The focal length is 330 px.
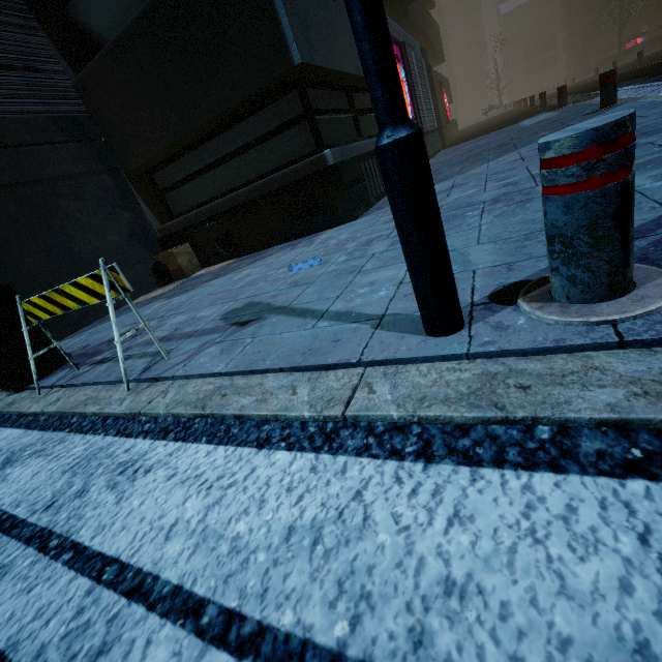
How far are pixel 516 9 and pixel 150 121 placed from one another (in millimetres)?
92861

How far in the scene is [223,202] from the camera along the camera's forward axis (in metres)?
5.59

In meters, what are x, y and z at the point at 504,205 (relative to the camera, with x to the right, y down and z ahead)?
(1.39, -1.01, 2.66)

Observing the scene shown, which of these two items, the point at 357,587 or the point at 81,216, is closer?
the point at 357,587

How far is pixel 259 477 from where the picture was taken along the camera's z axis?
1.09 m

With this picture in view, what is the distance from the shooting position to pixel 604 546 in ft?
1.99

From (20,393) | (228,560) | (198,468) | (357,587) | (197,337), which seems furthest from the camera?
(20,393)

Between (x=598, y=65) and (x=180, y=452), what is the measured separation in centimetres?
6258

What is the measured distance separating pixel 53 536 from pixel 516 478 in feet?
5.00

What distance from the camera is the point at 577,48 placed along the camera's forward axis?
47375 millimetres

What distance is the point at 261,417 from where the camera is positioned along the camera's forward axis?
1.36m

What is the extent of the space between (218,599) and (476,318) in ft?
4.00

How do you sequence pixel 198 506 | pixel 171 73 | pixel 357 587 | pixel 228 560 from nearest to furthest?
pixel 357 587 < pixel 228 560 < pixel 198 506 < pixel 171 73

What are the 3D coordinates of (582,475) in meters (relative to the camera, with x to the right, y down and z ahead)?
(0.57, 0.33, 0.75)

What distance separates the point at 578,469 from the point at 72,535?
1.56 metres

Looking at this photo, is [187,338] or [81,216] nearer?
[187,338]

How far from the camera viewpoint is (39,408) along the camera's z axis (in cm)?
248

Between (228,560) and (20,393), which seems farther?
(20,393)

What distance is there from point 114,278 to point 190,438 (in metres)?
1.20

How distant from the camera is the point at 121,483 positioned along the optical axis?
130 centimetres

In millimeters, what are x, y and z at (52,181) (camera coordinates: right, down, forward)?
(-4313, -2312, 5121)

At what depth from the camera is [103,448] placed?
1.67 metres

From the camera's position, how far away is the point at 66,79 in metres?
5.45
